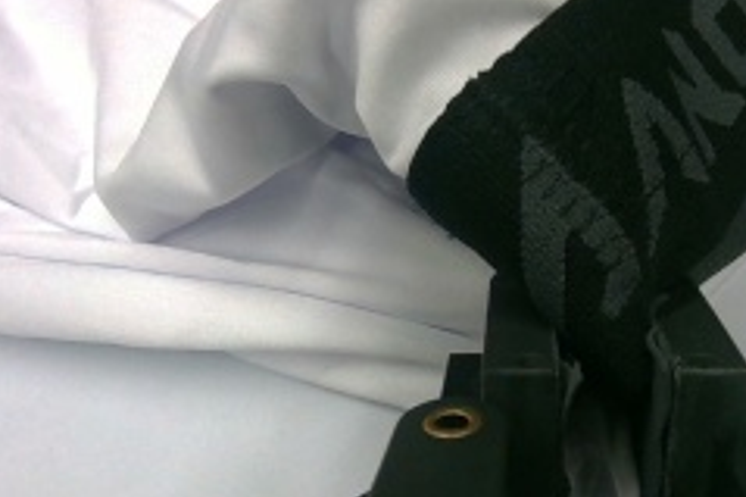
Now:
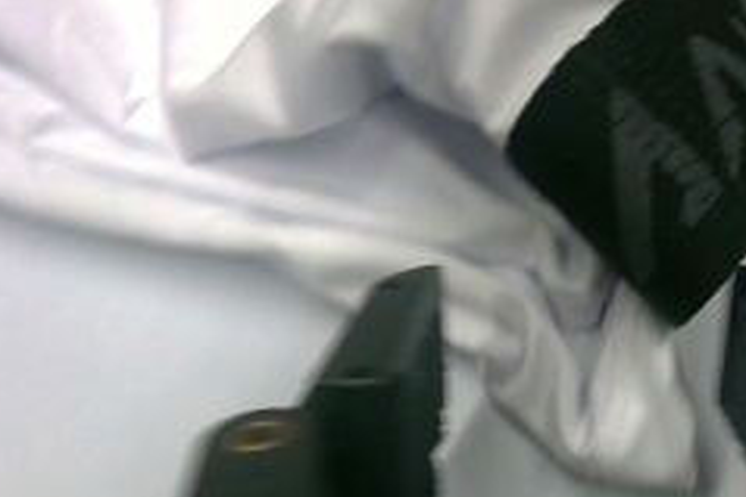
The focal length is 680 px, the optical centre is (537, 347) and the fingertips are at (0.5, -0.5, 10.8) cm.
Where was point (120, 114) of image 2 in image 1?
[68, 208]
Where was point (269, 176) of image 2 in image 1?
[230, 252]
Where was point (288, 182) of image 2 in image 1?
[249, 256]
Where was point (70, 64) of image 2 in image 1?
[9, 162]
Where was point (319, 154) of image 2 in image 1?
[276, 219]
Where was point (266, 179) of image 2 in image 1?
[227, 255]
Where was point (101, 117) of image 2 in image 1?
[48, 214]
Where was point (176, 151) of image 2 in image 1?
[126, 238]
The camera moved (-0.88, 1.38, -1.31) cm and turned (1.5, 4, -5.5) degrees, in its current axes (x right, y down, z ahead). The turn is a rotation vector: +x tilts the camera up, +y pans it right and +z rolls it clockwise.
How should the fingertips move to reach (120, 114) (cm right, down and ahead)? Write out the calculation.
Same point in image 1: (68, 208)
Lens distortion: small
With the camera's turn undone = (68, 208) rotated by (-1.5, -4, 5.5) degrees = (13, 171)
Disparity in x = 13 - 120 = -107 px
Pixels from centre = 13 - 537 = -524 px
Depth = (focal length * move right - pixels from centre * move ahead) / disparity = (680 * (-0.88) - (-524) * (-1.31)) / (-107) = (-598.4 - 686.44) / (-107) = -1284.84 / (-107) = 12.0 cm
Right of the camera = (x - centre x) * depth / focal length = (120 - 537) * 12.0 / 680 = -7.4 cm
Down from the camera = (y - centre y) * depth / focal length = (114 - 347) * 12.0 / 680 = -4.1 cm
Offset = (right, down, depth) - fingertips = (-7.4, -4.1, 12.0) - (0.5, -0.5, 10.8) = (-7.9, -3.6, 1.2) cm
Between the fingers? no
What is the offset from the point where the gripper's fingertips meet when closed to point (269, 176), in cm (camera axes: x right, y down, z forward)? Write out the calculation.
Same point in image 1: (230, 252)
Lens distortion: small
With the camera's turn undone = (230, 252) rotated by (-1.5, -4, 5.5) degrees = (182, 235)
Disparity in x = 182 - 269 = -87 px
Pixels from centre = 182 - 537 = -355 px
Depth = (focal length * move right - pixels from centre * move ahead) / disparity = (680 * (-0.88) - (-355) * (-1.31)) / (-87) = (-598.4 - 465.05) / (-87) = -1063.45 / (-87) = 12.2 cm
Right of the camera = (x - centre x) * depth / focal length = (269 - 537) * 12.2 / 680 = -4.8 cm
Down from the camera = (y - centre y) * depth / focal length = (176 - 347) * 12.2 / 680 = -3.1 cm
Offset = (right, down, depth) - fingertips = (-4.8, -3.1, 12.2) - (0.5, -0.5, 10.8) = (-5.3, -2.6, 1.4) cm
Between the fingers? no
